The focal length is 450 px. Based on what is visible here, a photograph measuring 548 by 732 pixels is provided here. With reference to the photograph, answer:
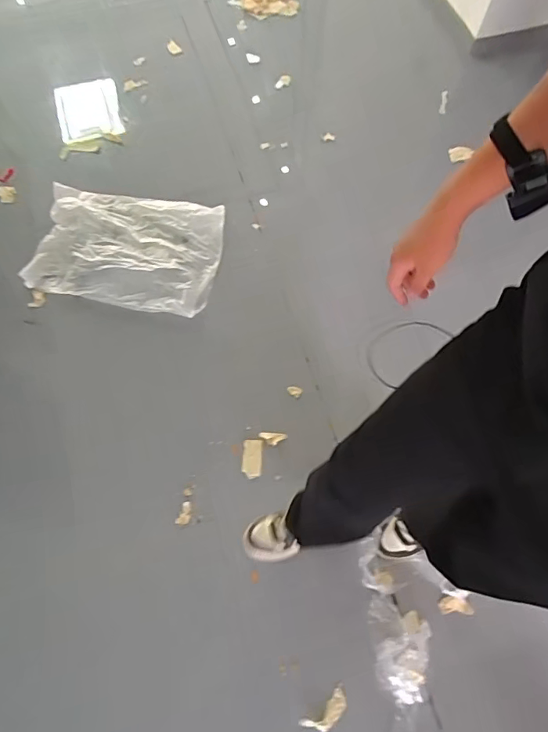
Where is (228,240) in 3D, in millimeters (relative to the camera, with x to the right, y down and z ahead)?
(-165, -461, 1662)

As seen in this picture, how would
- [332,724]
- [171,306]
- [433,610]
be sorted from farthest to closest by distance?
[171,306] → [433,610] → [332,724]

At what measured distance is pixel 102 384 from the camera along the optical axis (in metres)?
1.487

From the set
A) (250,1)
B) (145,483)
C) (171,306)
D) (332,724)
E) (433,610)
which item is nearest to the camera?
(332,724)

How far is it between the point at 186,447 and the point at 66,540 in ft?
1.440

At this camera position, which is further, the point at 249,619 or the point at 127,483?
the point at 127,483

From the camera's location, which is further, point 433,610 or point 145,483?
point 145,483

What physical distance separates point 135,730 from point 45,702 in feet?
0.850

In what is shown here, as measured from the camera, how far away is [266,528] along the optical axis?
116.7 centimetres

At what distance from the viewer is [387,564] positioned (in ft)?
4.046

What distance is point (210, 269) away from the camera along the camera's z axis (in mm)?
1614

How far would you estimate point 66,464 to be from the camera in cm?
144.0

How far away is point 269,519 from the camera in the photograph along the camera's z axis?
3.894 feet

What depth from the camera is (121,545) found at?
1302mm

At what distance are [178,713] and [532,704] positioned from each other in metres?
0.905

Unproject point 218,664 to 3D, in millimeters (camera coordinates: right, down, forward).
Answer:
(-146, 779, 1186)

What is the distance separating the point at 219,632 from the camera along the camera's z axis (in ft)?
4.014

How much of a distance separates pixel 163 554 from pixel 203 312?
759 mm

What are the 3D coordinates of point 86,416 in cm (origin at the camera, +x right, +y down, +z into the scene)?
(-60.9, 16.4, 147.2)

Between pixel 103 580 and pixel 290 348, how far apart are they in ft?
2.844

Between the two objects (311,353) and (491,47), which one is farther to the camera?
(491,47)

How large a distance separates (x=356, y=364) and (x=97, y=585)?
1000 millimetres

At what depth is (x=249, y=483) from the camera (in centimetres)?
133.6
